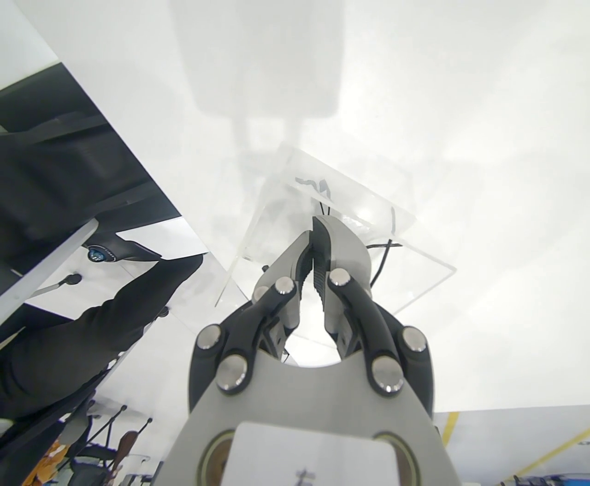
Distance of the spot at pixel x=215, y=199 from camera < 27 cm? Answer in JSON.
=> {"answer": true}
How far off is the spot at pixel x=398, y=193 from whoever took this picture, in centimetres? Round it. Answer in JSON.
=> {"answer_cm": 12}
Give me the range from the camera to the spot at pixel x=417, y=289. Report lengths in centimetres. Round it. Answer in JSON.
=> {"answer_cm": 17}
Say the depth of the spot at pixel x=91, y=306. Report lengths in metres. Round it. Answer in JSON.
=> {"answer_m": 1.29}
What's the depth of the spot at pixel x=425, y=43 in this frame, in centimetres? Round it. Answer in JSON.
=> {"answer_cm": 8}
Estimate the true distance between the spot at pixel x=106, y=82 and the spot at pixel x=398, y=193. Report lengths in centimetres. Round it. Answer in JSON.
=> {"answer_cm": 15}
